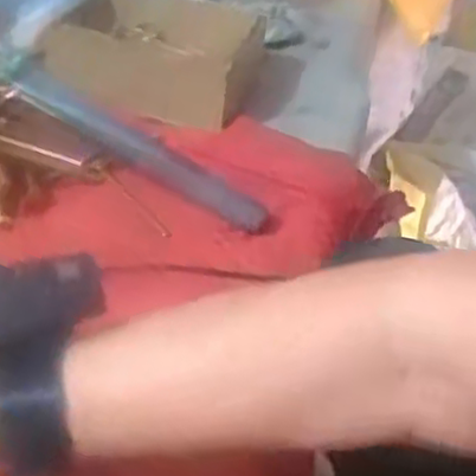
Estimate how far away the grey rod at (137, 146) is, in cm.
62.0
